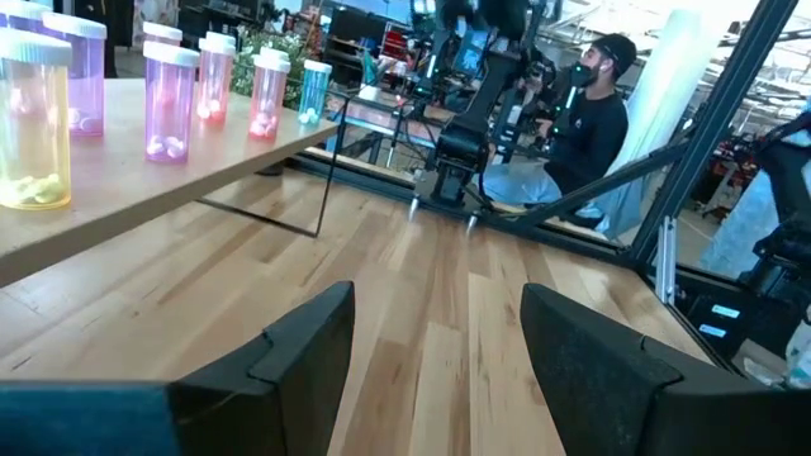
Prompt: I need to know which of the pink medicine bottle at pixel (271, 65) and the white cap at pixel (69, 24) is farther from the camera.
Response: The pink medicine bottle

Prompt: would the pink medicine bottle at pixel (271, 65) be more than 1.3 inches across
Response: No

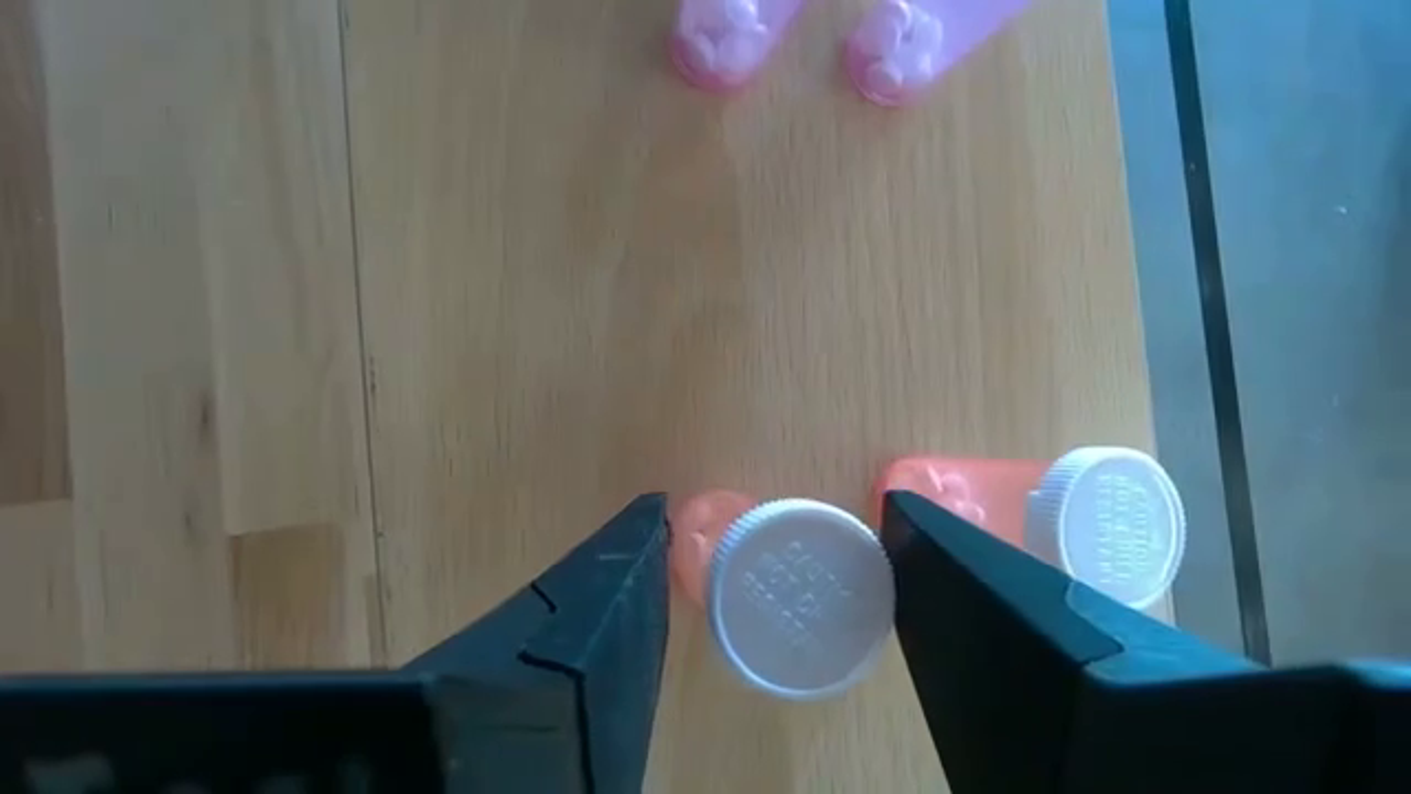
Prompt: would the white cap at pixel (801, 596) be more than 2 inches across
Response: No

